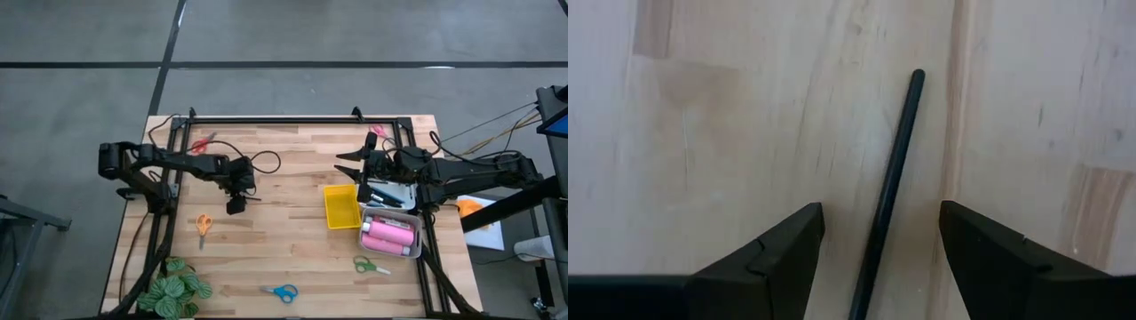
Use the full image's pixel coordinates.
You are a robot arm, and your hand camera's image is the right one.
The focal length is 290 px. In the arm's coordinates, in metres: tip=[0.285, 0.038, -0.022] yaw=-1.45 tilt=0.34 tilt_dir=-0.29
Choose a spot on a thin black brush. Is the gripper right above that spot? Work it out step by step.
Thin black brush: pixel (892, 174)
Going straight down, the gripper lands at: (880, 213)
Gap right in the picture ≈ 0.003 m
Gap up in the picture ≈ 0.016 m
Picture right, in the arm's axes = (cos(yaw), sin(yaw)) = (cos(-1.45), sin(-1.45)) = (0.121, -0.993)
Picture up, in the arm's axes = (-sin(yaw), cos(yaw)) = (0.993, 0.121)
Move = gap right × picture right + gap up × picture up = 0.003 × (0.121, -0.993) + 0.016 × (0.993, 0.121) = (0.016, -0.001) m
New position = tip + move = (0.285, 0.038) + (0.016, -0.001) = (0.301, 0.037) m
Length of the move = √(0.016² + (-0.001)²) = 0.016 m
Lined up (within 0.02 m)? 0.016 < 0.02, so yes
